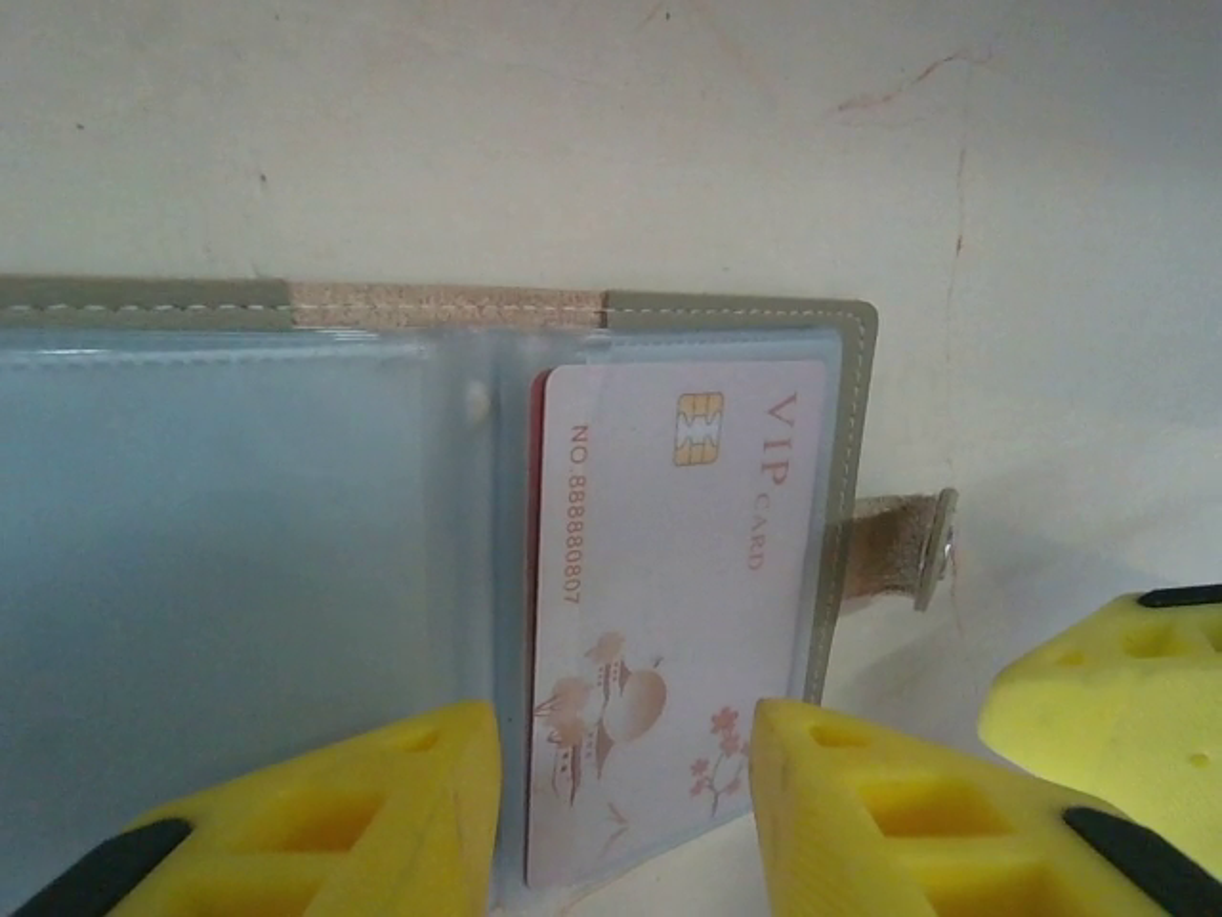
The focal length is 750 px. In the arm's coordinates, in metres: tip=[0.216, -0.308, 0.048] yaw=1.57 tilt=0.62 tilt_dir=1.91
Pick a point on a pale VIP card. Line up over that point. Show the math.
Pale VIP card: at (667, 575)
Going straight down, the gripper lands at: (538, 660)
Gap right in the picture ≈ 0.023 m
Gap up in the picture ≈ 0.008 m
Picture right, in the arm's axes = (cos(yaw), sin(yaw)) = (cos(1.57), sin(1.57)) = (0.001, 1.000)
Picture up, in the arm's axes = (-sin(yaw), cos(yaw)) = (-1.000, 0.001)
Move = gap right · picture right + gap up · picture up = 0.023 · (0.001, 1.000) + 0.008 · (-1.000, 0.001) = (-0.008, 0.023) m
New position = tip + move = (0.216, -0.308) + (-0.008, 0.023) = (0.208, -0.285) m
Distance to move = √((-0.008)² + 0.023²) = 0.024 m
Lined up already (within 0.02 m)? 0.024 ≥ 0.02, so no
